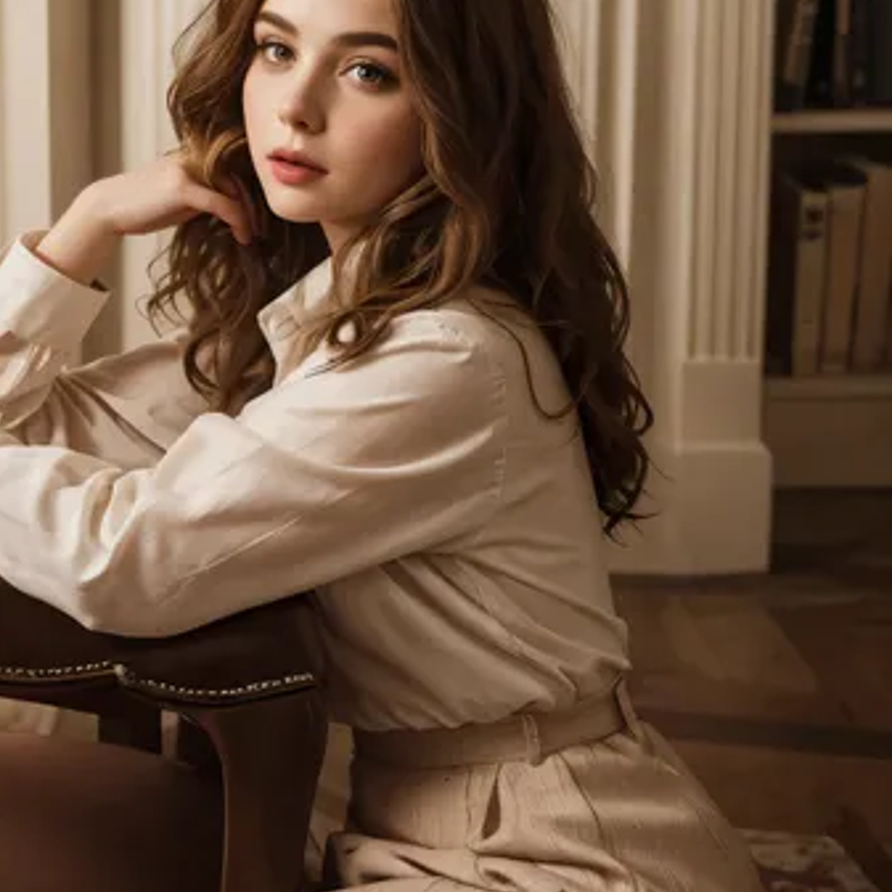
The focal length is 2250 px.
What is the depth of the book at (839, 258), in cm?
380.7
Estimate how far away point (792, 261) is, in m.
3.852
